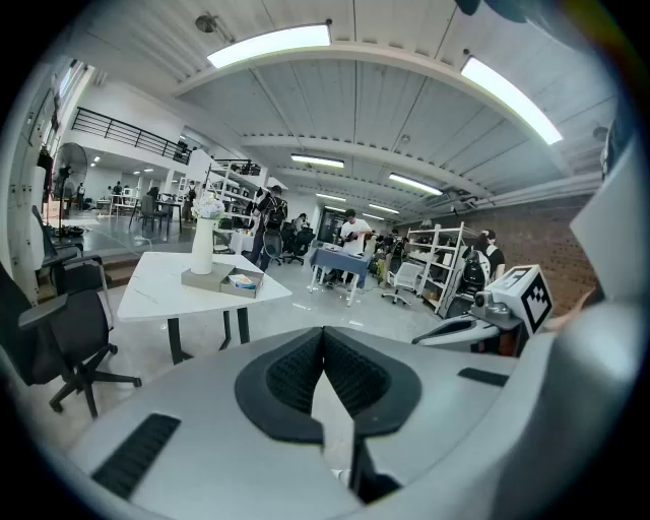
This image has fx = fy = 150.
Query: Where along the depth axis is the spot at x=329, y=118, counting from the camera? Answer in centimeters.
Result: 195.9 centimeters
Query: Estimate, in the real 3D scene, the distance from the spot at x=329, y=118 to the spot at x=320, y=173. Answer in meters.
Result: 2.602 meters
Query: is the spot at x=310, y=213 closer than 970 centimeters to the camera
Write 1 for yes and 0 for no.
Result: 1
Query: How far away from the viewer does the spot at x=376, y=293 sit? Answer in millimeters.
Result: 3337 millimeters
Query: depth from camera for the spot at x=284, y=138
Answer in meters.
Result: 2.717 meters
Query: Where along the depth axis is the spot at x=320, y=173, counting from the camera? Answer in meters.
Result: 4.520 meters
